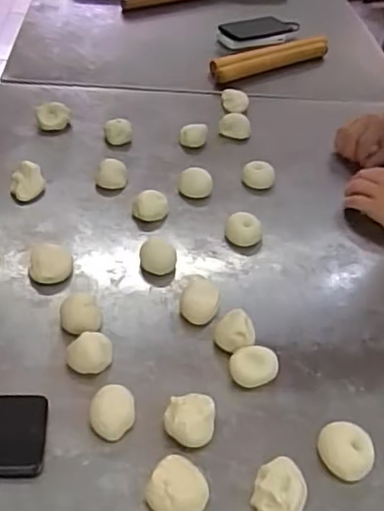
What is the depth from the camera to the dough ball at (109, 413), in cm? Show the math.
Opposite edges: (111, 383), (111, 443)
Real size across the view ≈ 5.7 cm
Size in the image = 443 − 383 = 60 px
Focal length ≈ 590 px
Depth = focal length × real size ÷ size in the image = 590 × 5.7 ÷ 60 = 56.0 cm
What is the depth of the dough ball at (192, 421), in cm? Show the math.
Opposite edges: (189, 393), (189, 450)
Real size across the view ≈ 5.4 cm
Size in the image = 450 − 393 = 57 px
Depth = focal length × real size ÷ size in the image = 590 × 5.4 ÷ 57 = 55.9 cm
